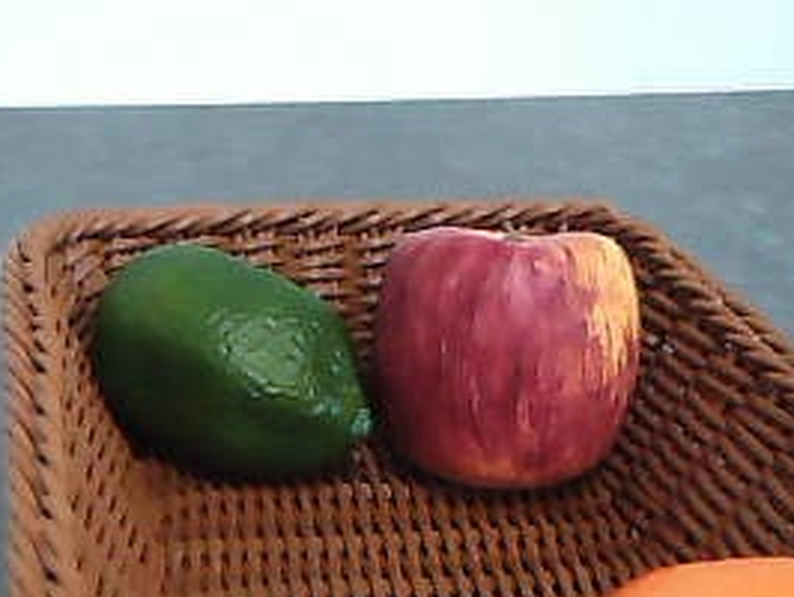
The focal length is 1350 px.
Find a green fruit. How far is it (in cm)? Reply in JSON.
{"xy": [222, 365], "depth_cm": 35.2}
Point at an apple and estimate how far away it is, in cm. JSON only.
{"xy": [502, 335], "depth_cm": 33.9}
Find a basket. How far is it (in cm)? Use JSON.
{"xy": [156, 577], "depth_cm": 33.4}
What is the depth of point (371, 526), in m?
0.36
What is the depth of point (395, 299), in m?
0.36
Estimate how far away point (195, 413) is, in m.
0.36
